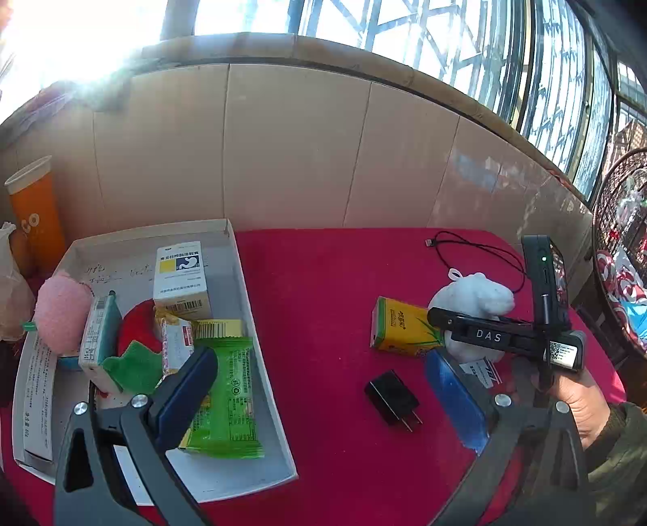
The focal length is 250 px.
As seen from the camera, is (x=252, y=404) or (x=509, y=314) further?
(x=509, y=314)

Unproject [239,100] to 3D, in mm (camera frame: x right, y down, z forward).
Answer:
(-103, -220, 249)

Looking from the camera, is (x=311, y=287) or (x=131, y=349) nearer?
(x=131, y=349)

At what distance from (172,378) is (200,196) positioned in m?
0.303

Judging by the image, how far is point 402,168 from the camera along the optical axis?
38.5 centimetres

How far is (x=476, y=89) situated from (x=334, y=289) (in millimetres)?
800

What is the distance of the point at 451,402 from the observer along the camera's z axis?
79 millimetres

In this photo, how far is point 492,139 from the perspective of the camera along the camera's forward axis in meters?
0.391

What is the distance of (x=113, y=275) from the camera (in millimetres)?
243

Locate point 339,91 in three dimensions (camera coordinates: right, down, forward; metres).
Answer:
(0.026, -0.251, 0.277)

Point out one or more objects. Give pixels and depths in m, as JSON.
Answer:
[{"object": "box", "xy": [242, 283], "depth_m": 0.224}]

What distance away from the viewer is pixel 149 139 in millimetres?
234

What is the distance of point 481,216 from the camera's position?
1.729 feet

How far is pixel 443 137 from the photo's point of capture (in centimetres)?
36.5

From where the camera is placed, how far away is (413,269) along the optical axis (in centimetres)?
35.7

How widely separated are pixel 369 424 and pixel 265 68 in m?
0.402

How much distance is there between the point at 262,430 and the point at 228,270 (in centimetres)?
19.3

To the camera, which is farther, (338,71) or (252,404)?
(338,71)
